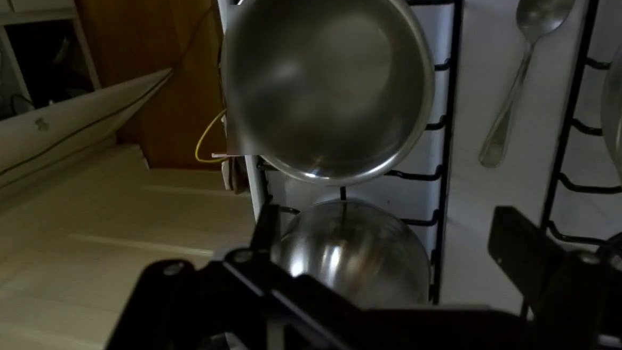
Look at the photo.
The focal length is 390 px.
I'd like the distance from the camera to the spoon seen at column 545, row 10. Answer in cm. -> 33.4 cm
what depth is point column 118, row 326 at
Answer in cm. -> 8.6 cm
Which of point column 498, row 150 and point column 68, row 90 is the camera farther from? -> point column 68, row 90
Is point column 326, row 193 more remote from the camera than point column 619, row 44? Write 1 for yes and 0 for no. -> 1
What's the camera depth reading for point column 456, row 158, in cm? -> 42.8 cm
How far away does point column 489, row 270 sit from the point where this was shot, in cm? -> 47.6 cm
